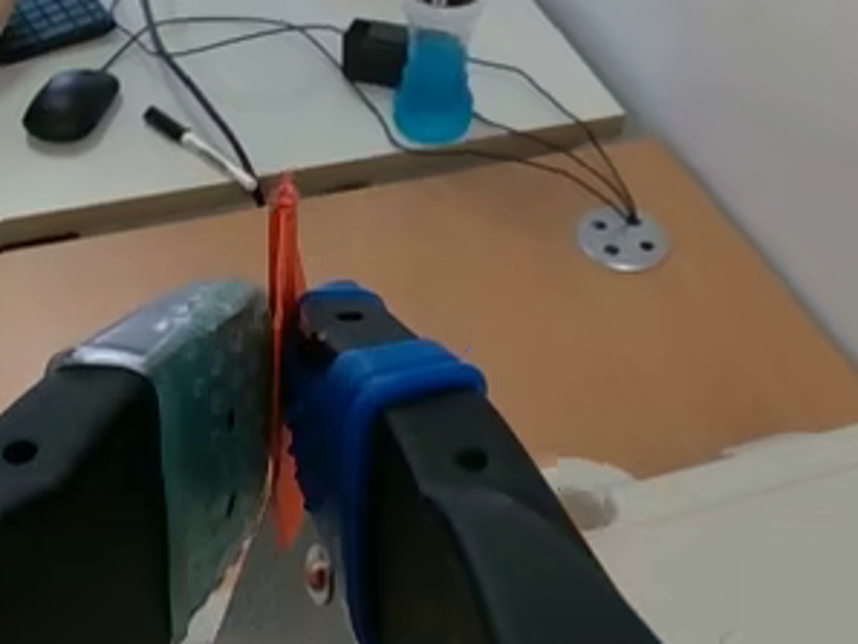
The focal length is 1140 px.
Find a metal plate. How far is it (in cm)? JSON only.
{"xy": [625, 246], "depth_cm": 91.8}
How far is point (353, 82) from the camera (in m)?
1.037
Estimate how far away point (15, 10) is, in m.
1.077
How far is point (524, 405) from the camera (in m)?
0.799
